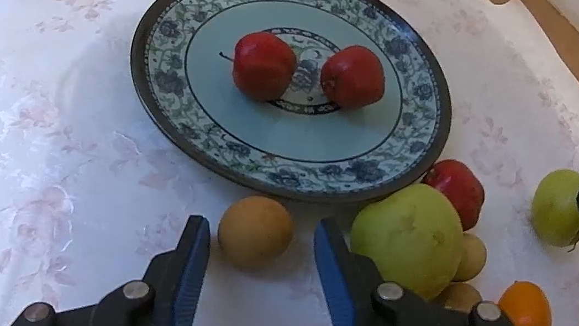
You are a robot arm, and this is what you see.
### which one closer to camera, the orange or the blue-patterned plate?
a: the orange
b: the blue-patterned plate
a

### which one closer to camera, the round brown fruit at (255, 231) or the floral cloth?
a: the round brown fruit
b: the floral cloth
a

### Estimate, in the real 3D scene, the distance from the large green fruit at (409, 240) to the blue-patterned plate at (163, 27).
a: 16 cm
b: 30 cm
a

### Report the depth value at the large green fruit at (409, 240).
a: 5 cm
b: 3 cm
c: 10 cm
c

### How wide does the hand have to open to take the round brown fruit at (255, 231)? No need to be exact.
3 cm

